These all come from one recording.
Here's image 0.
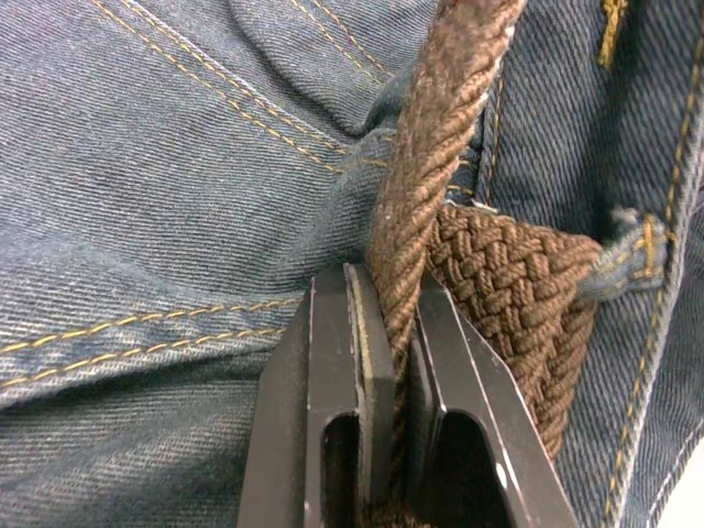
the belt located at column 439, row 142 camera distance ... 66 mm
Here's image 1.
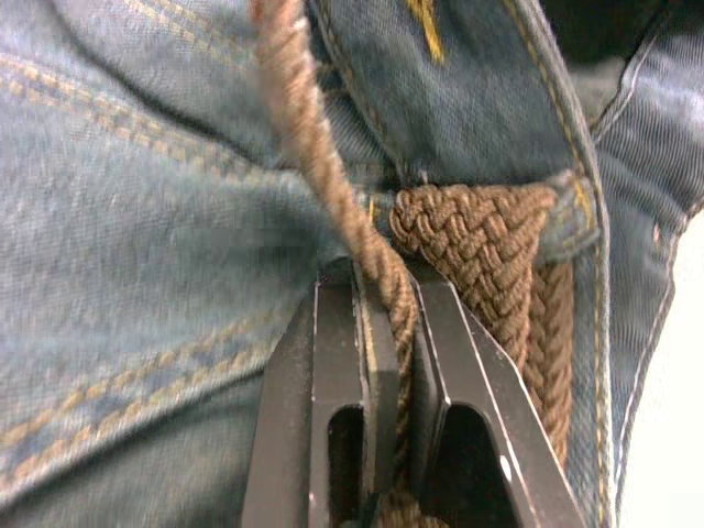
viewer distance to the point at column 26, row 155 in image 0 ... 96 mm
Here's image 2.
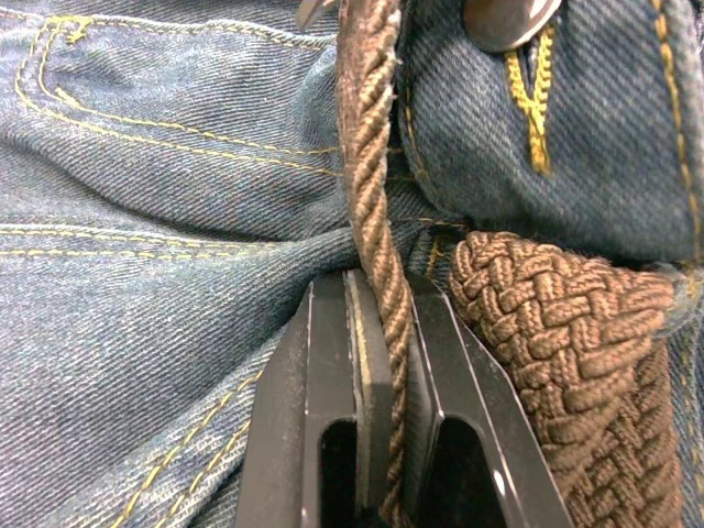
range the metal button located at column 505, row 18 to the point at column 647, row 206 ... 35 mm
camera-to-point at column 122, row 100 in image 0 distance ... 108 mm
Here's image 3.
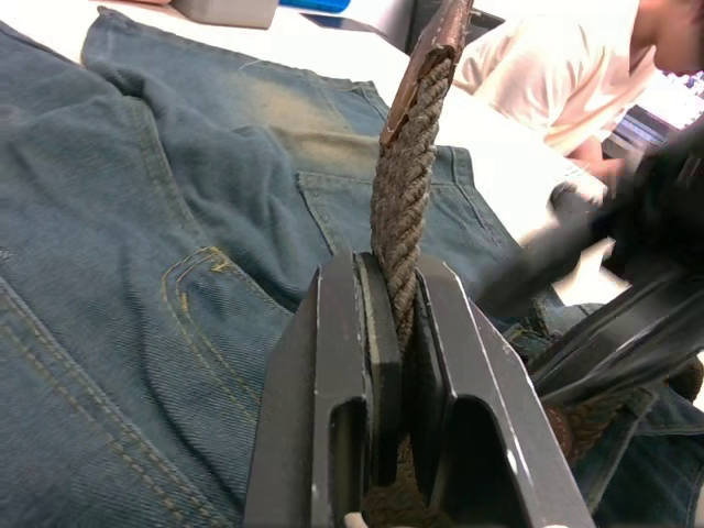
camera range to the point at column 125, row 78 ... 279 mm
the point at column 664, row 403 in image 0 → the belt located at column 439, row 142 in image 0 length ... 82 mm
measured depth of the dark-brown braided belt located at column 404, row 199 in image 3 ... 73 mm
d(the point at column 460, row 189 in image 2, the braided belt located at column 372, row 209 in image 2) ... 21 mm
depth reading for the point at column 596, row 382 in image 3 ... 110 mm
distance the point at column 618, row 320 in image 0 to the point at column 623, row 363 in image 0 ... 9 mm
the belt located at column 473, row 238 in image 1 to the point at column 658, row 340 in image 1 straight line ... 59 mm
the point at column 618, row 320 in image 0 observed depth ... 79 mm
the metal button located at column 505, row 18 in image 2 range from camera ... 64 mm
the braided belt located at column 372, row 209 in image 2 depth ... 65 mm
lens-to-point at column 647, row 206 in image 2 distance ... 63 mm
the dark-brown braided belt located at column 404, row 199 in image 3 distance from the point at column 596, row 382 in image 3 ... 77 mm
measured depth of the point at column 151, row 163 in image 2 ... 99 mm
